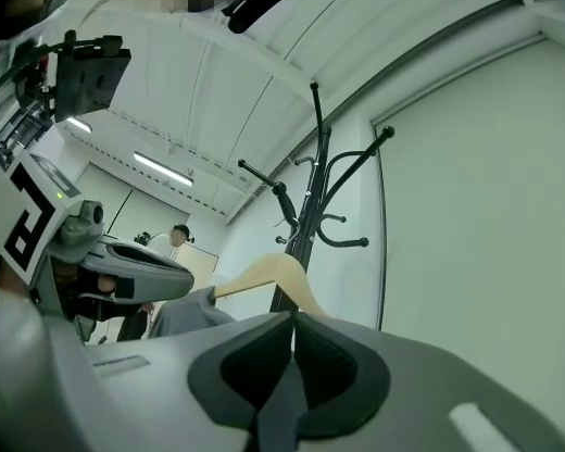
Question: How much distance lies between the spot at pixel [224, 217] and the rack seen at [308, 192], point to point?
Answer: Looks like 431.9 cm.

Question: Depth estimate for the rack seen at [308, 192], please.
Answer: I'd estimate 34.9 cm.

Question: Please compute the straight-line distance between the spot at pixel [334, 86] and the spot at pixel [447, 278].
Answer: Approximately 160.3 cm.

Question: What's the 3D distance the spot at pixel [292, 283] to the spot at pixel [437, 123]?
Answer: 108.7 cm or so.

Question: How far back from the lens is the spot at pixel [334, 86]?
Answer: That's 114.5 cm.

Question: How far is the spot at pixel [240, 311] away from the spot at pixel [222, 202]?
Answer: Best guess: 291.7 cm.

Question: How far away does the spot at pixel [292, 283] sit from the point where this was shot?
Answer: Looks like 22.2 cm.

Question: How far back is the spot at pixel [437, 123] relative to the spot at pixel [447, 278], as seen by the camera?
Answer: Around 20.8 cm, I think.

